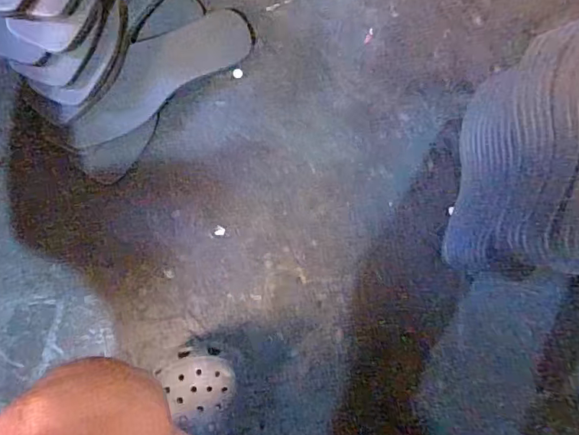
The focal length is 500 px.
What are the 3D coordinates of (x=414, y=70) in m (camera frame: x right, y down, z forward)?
(0.159, -0.191, 0.662)

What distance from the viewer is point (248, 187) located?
0.615m

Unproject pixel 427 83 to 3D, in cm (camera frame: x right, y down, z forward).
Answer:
(17.6, -17.6, 66.8)

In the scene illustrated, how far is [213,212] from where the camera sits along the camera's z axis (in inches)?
24.07

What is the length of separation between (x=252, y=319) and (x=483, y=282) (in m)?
0.282

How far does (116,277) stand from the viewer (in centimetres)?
58.4

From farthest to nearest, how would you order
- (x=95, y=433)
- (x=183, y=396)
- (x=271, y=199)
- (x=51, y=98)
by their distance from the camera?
(x=271, y=199), (x=183, y=396), (x=51, y=98), (x=95, y=433)

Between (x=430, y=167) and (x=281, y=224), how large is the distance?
21.0 centimetres

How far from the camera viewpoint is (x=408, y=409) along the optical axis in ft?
2.097

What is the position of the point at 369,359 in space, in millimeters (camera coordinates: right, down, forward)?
(96, 176, 645)

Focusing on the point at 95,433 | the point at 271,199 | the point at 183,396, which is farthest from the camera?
the point at 271,199

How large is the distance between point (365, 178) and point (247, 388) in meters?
0.304

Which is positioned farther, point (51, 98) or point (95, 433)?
point (51, 98)

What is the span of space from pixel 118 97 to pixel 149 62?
0.187 ft

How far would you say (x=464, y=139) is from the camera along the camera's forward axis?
657 millimetres

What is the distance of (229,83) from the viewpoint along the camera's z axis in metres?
0.607

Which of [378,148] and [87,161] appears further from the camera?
[378,148]

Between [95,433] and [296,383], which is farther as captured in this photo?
[296,383]

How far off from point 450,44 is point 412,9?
0.071m

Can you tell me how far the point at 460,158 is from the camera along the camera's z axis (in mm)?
662

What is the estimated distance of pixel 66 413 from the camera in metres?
0.217

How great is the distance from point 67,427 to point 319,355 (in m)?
0.461

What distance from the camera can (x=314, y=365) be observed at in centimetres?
64.7
